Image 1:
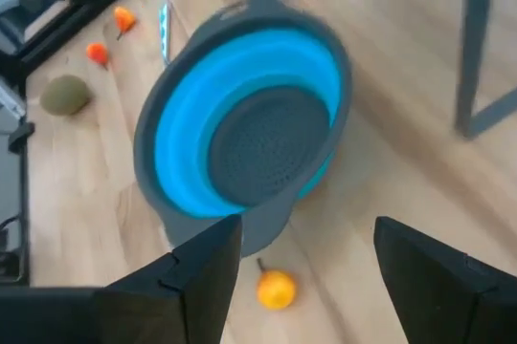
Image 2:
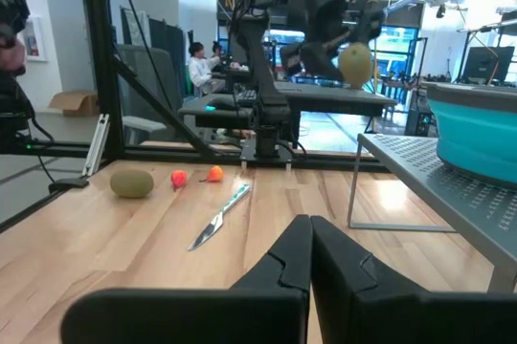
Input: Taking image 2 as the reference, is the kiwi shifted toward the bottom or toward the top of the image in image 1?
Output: toward the top
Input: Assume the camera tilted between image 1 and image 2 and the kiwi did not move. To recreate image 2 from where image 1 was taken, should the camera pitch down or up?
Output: up
